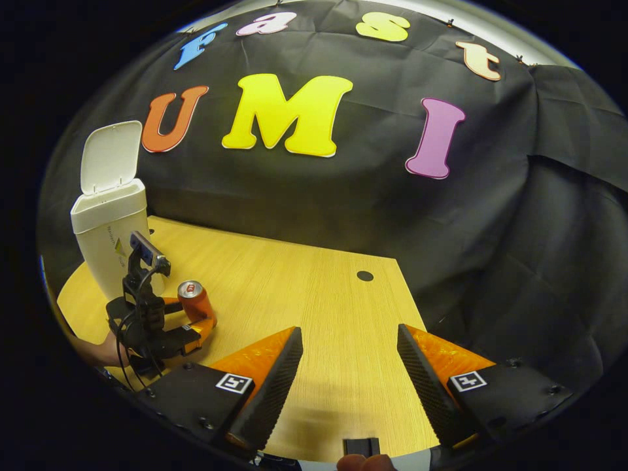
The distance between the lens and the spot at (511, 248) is 533 mm.
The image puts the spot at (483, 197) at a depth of 555 mm.
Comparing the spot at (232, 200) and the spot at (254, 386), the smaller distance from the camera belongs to the spot at (254, 386).
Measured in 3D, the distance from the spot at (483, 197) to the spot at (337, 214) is 541 mm.
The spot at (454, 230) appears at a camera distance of 637 mm.
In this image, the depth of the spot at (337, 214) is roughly 671 mm.
